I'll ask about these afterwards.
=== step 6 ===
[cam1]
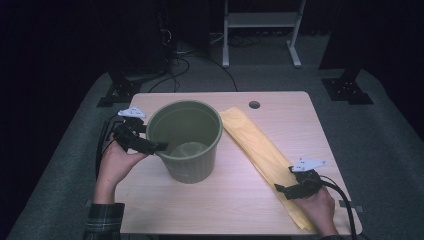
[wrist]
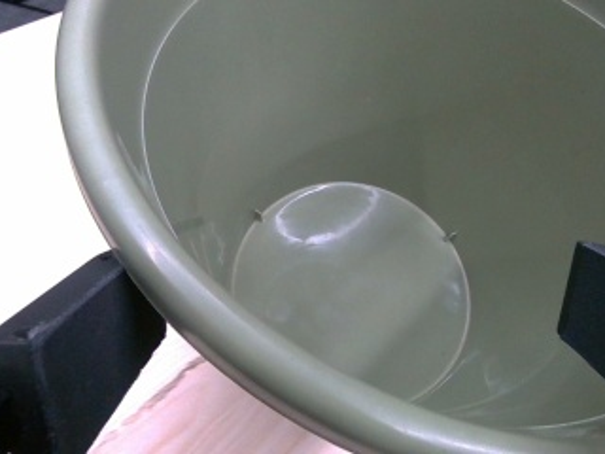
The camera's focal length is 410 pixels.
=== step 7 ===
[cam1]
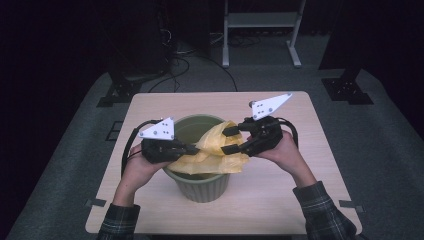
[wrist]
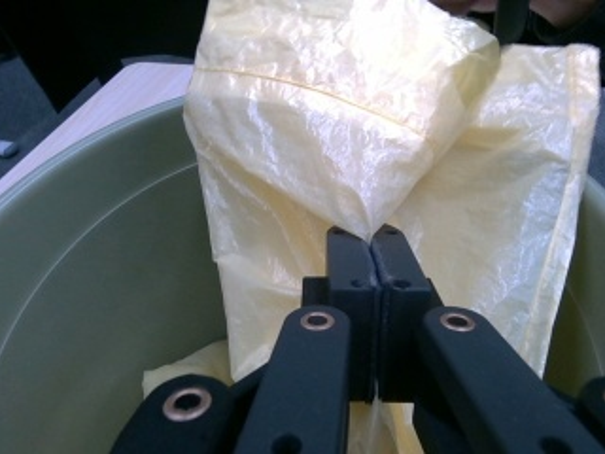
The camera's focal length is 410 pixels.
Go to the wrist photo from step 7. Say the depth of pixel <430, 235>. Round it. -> About 13 cm.
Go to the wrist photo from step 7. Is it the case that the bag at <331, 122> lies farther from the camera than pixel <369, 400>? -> Yep.
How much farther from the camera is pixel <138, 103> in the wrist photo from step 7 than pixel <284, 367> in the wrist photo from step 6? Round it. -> 51 cm.
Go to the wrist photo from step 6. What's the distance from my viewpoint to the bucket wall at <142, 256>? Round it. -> About 7 cm.
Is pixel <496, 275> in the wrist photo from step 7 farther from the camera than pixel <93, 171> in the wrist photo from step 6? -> Yep.
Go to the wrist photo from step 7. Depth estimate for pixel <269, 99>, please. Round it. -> About 11 cm.
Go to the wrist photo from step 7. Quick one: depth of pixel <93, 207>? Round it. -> About 18 cm.
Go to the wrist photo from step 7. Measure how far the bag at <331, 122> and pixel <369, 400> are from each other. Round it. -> About 7 cm.
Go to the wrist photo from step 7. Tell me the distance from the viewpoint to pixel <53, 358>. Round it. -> About 17 cm.
